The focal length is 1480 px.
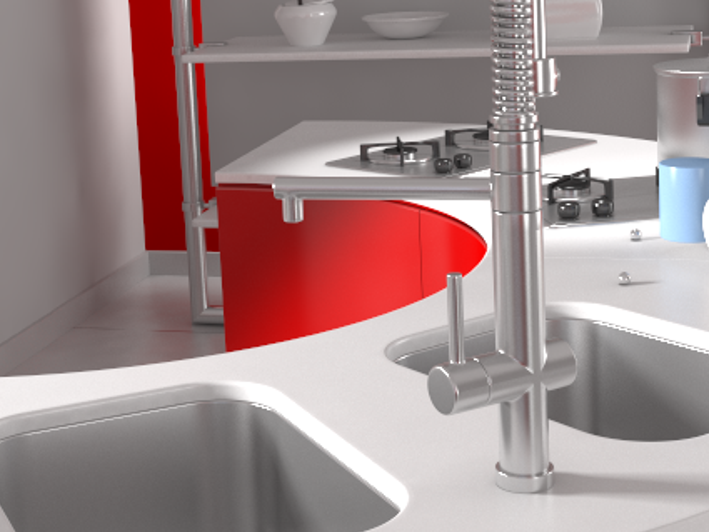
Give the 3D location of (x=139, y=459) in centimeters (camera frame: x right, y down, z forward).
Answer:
(-22, 20, 154)

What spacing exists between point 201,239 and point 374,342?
3203 mm

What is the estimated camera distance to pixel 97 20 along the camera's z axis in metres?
5.08

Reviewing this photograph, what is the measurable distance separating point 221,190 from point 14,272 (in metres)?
1.98

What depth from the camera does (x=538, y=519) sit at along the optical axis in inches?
47.1

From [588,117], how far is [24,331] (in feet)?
6.24

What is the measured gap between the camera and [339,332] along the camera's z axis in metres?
1.70

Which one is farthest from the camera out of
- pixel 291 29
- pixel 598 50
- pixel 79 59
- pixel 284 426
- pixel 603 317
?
pixel 79 59

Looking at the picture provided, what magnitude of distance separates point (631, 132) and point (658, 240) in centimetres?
273

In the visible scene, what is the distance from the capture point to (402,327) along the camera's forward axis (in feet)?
5.62

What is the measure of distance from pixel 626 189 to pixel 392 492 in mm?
1216

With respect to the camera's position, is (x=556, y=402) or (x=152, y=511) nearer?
(x=152, y=511)

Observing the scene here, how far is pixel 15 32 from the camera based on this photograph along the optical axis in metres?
4.48

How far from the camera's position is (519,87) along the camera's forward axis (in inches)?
46.3

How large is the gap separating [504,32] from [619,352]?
2.26ft

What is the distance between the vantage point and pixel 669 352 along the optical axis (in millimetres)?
1698

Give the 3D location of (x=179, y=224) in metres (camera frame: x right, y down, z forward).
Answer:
(-0.65, -0.16, 5.51)

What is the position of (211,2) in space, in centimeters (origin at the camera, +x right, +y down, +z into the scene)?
(-49, -89, 495)

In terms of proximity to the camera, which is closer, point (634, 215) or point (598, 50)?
point (634, 215)

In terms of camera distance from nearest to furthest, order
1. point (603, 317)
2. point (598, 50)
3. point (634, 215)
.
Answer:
point (603, 317) → point (634, 215) → point (598, 50)

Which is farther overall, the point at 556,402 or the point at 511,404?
the point at 556,402

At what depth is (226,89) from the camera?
16.5 feet

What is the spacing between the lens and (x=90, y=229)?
5.08m
